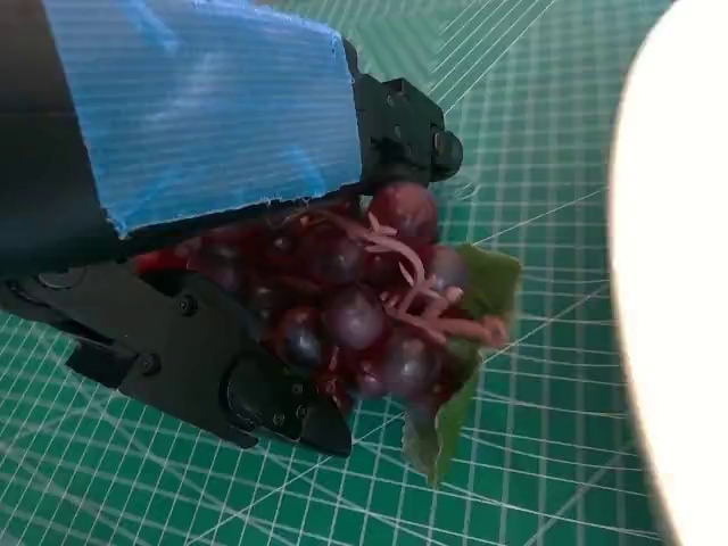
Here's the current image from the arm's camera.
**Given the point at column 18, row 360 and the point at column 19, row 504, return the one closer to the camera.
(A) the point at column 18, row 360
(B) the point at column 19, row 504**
(B) the point at column 19, row 504

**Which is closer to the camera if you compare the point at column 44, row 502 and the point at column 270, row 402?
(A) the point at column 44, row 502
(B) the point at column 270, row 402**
(B) the point at column 270, row 402

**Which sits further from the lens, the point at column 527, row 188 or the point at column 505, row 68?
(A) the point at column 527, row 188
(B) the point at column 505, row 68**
(B) the point at column 505, row 68

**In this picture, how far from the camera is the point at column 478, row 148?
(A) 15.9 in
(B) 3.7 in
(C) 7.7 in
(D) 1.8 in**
(C) 7.7 in

